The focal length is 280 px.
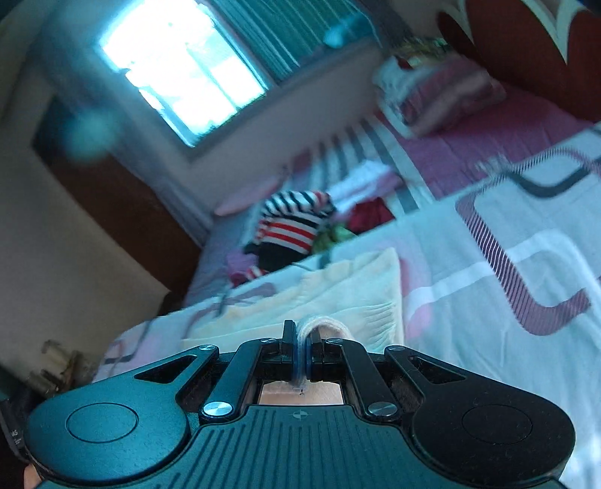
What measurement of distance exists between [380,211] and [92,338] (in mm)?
2454

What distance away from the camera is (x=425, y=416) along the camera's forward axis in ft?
0.165

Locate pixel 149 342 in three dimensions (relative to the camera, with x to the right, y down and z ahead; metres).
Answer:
(-0.385, 0.211, 0.625)

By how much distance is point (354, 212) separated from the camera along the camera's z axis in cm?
90.8

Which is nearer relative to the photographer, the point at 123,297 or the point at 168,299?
the point at 123,297

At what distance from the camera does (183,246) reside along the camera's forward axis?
234.9 centimetres

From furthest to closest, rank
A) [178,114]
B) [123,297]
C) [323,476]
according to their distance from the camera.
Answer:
[123,297], [178,114], [323,476]

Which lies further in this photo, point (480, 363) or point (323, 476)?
point (480, 363)

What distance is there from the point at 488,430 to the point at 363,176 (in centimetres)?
106.5

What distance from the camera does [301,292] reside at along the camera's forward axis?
42.6 centimetres

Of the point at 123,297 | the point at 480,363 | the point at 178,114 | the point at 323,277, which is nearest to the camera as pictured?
the point at 480,363

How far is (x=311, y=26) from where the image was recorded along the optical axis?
130.9 centimetres

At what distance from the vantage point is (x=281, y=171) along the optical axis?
1725 mm

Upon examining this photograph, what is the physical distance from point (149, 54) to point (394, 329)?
87.90 inches

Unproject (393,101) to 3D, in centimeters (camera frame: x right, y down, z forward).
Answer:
(44.6, -74.5, 112.1)

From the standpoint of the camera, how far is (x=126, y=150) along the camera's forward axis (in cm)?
161.7

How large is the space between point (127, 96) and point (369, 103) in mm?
1717

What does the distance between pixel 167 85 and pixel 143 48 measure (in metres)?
0.376

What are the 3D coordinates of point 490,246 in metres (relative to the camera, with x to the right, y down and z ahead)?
(0.232, -0.017, 0.283)

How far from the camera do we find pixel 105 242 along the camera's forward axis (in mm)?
2330

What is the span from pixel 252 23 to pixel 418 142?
1.304 metres

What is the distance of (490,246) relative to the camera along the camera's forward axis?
0.284 m

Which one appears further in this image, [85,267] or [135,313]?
[135,313]
